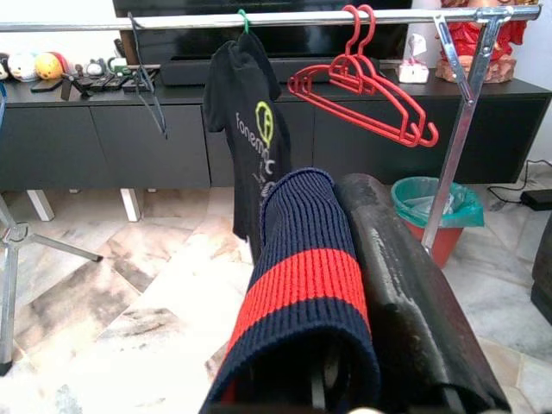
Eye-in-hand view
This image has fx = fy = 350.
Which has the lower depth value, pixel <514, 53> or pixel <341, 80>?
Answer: I'd say pixel <341, 80>.
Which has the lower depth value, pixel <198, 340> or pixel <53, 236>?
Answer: I'd say pixel <198, 340>.
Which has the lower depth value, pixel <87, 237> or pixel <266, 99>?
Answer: I'd say pixel <266, 99>.
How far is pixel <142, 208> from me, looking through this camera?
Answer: About 1.61m.
